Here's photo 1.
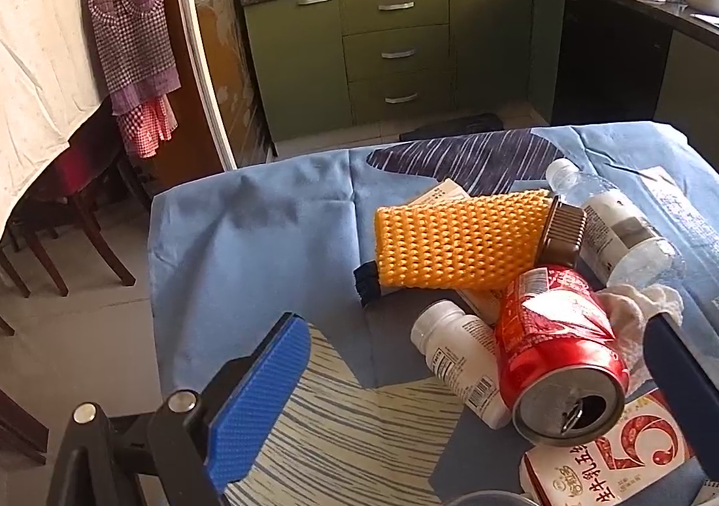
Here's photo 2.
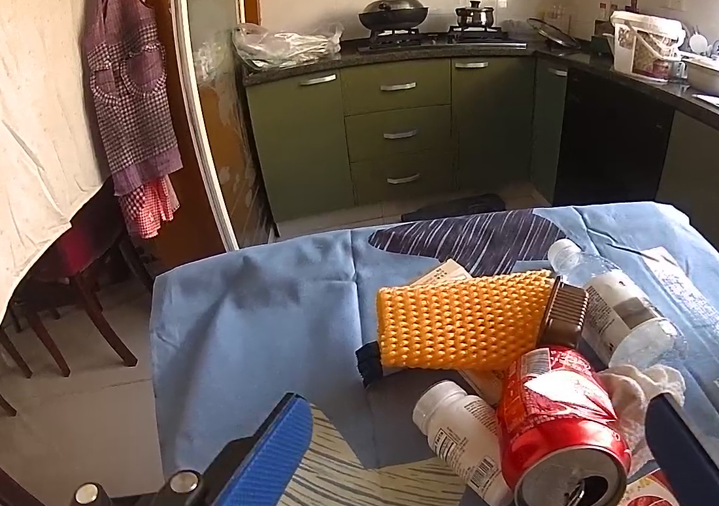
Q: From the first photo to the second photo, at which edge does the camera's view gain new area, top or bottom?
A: Top.
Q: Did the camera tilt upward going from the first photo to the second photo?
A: Yes.
